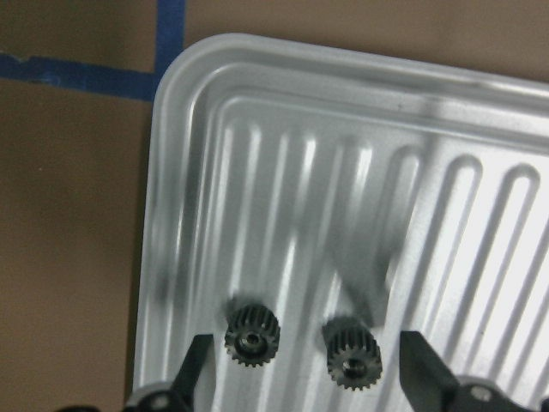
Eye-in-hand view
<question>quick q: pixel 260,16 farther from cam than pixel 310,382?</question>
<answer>nope</answer>
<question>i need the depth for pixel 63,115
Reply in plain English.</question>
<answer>It's 150 millimeters away.</answer>
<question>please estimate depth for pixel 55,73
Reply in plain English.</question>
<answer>The camera is 146 millimeters from pixel 55,73.</answer>
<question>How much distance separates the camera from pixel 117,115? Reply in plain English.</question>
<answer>Estimated at 148 millimeters.</answer>
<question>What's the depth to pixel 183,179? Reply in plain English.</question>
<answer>Its depth is about 150 millimeters.</answer>
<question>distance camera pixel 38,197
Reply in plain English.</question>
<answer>It's about 159 millimeters away.</answer>
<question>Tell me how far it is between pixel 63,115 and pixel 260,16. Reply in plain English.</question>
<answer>About 82 millimeters, straight-line.</answer>
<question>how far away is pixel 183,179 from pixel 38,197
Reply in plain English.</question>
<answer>Best guess: 61 millimeters.</answer>
